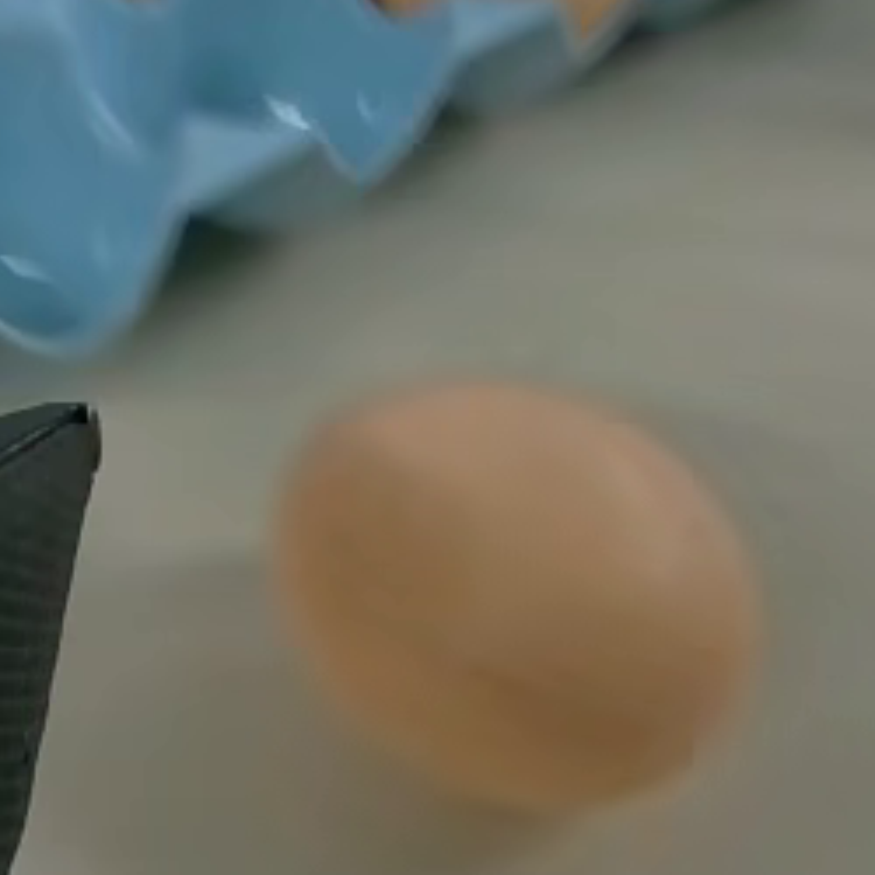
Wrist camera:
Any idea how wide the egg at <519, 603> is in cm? 4.8
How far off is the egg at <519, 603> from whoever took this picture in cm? 12.4
